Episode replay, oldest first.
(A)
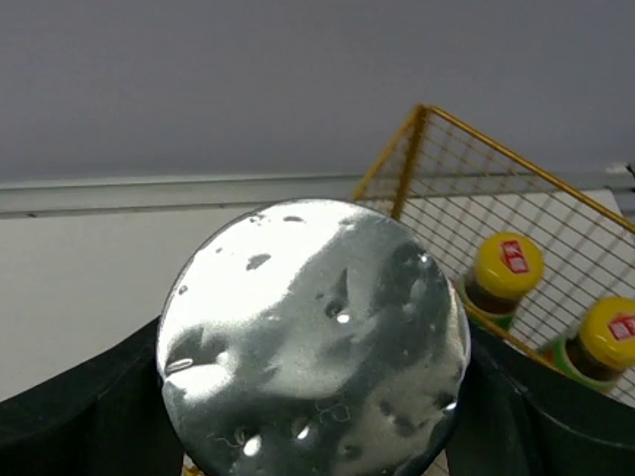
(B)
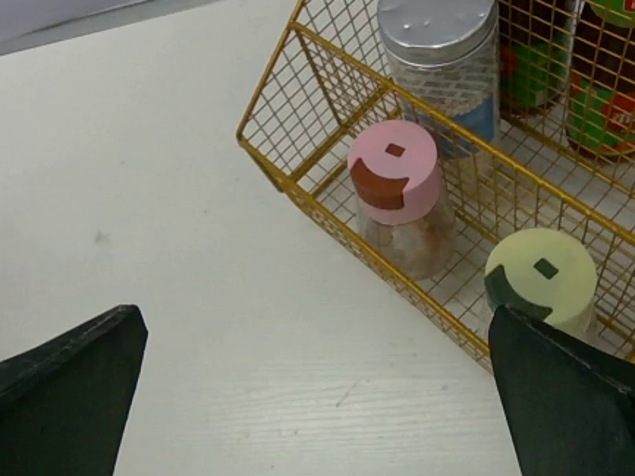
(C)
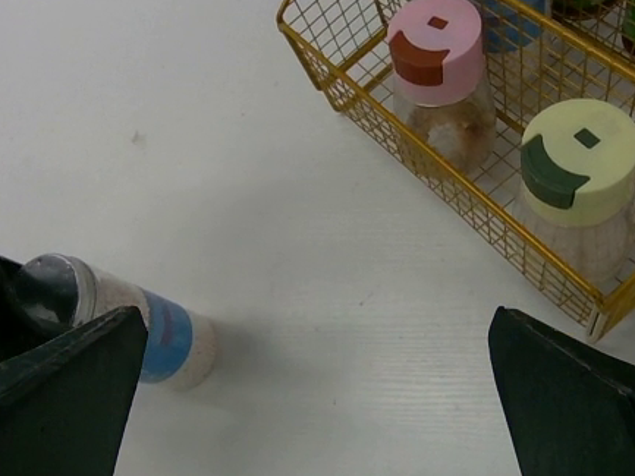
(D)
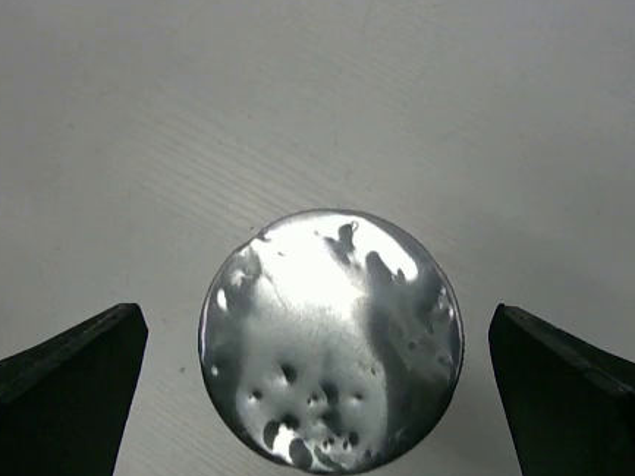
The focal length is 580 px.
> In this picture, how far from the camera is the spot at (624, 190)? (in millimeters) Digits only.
265
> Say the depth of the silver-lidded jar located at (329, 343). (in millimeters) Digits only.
120
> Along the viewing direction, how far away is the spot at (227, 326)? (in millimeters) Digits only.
123
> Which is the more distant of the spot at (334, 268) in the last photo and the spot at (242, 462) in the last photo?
spot at (242, 462) in the last photo
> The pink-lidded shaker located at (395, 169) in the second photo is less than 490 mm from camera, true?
yes
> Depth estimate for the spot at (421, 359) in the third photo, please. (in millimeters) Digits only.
374
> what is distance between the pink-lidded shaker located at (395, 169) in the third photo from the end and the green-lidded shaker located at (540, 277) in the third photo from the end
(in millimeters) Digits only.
88
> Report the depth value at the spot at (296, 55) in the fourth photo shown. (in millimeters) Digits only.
288
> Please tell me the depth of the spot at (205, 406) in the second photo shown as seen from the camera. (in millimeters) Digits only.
432
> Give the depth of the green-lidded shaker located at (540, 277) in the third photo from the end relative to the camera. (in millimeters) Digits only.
248
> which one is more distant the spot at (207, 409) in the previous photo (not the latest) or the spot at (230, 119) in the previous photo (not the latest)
spot at (230, 119) in the previous photo (not the latest)
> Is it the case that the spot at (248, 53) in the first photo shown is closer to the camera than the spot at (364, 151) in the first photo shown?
yes
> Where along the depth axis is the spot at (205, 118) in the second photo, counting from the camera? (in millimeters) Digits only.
541
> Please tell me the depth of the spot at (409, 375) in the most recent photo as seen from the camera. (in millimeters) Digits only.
119
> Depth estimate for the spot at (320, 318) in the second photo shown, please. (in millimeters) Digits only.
430
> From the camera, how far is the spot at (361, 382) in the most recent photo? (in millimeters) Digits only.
119
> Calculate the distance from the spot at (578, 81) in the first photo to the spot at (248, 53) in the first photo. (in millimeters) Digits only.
297
